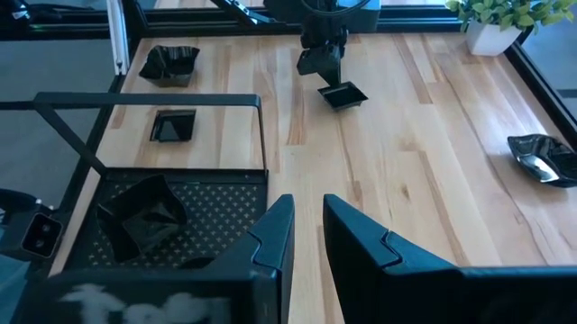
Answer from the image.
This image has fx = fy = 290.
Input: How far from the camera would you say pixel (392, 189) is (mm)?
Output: That's 405 millimeters.
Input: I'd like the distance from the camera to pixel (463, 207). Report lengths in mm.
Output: 389 millimeters from the camera.
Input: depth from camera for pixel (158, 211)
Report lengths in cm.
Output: Around 37.7 centimeters.
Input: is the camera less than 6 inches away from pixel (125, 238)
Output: Nope
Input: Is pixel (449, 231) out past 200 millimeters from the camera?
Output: Yep
